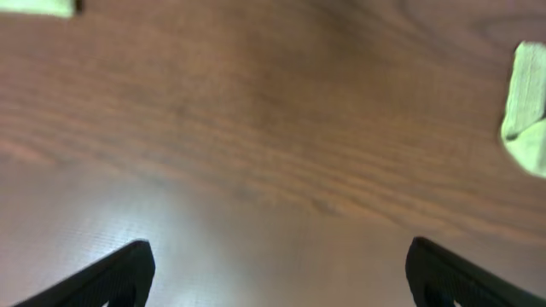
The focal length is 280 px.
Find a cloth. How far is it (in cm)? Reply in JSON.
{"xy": [524, 124], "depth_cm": 32.5}
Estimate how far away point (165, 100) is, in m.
0.262
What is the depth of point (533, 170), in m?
0.334
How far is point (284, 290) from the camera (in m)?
0.285
